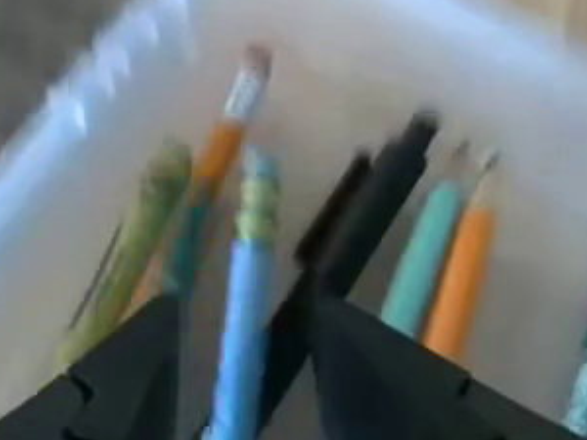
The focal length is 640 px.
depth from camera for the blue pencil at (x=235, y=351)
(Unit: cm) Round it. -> 11
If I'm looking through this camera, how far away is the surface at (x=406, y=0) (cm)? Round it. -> 16
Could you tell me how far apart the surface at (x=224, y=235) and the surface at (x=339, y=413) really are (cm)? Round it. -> 5
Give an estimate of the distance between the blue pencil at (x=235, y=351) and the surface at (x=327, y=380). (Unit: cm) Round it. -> 2
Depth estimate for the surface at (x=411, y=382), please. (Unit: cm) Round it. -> 8
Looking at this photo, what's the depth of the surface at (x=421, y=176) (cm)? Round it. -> 15
